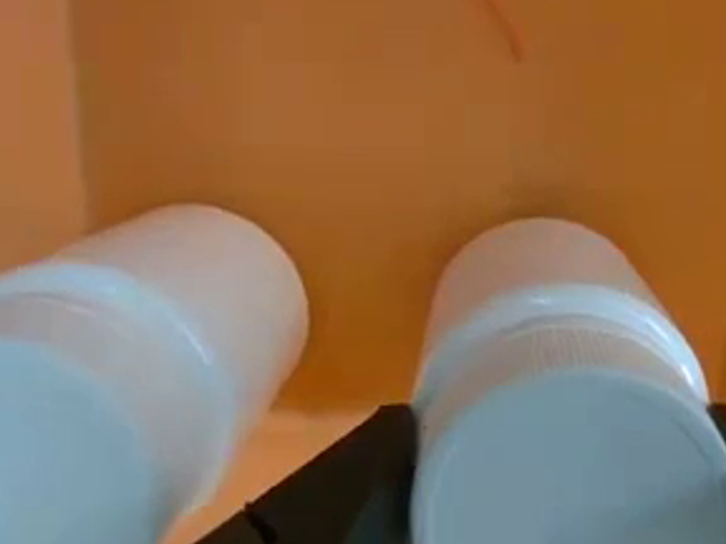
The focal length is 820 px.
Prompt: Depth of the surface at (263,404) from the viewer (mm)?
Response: 127

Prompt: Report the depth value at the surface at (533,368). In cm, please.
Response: 8.5

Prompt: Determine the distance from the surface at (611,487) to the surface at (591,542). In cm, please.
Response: 0.7

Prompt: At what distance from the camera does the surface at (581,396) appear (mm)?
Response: 82

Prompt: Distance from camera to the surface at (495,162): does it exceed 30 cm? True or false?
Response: false

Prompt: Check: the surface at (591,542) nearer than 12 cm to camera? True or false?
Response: true

